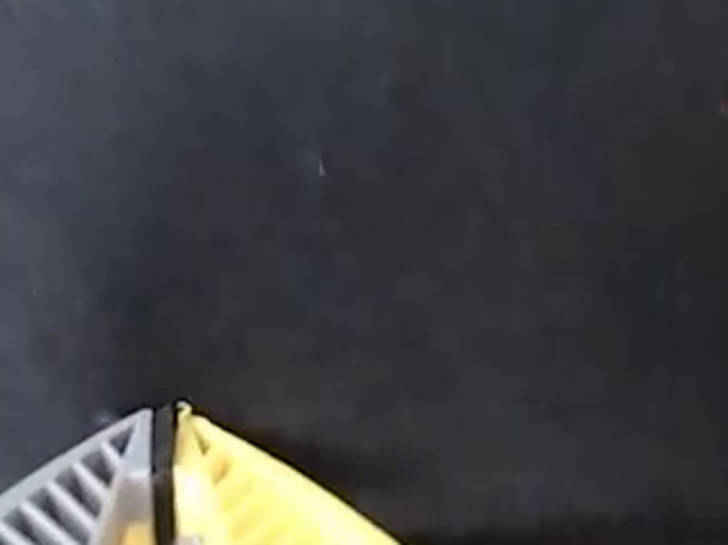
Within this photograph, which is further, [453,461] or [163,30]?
[453,461]

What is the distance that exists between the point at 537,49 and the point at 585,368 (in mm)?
36

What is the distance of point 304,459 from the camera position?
0.120m

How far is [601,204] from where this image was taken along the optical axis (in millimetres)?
112

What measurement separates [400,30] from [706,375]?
0.052m

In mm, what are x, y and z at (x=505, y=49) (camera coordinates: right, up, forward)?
(14, 22, 104)

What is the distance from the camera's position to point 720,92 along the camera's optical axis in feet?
0.357

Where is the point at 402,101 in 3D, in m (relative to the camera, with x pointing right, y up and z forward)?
(0.004, 0.017, 0.105)

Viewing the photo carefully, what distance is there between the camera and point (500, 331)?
116 millimetres

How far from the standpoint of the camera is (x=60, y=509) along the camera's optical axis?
4.07 inches

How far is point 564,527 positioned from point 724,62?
0.055 meters

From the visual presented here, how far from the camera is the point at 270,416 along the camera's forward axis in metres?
0.117

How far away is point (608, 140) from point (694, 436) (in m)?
0.037

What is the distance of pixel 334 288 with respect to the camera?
4.41 inches

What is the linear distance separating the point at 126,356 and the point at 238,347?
12 mm

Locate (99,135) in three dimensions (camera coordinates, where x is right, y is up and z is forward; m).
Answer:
(-0.027, 0.014, 0.102)

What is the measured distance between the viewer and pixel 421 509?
0.124 meters

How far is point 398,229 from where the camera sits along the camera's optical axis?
110mm

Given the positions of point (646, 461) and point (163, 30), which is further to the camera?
point (646, 461)

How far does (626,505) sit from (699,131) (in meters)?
0.045
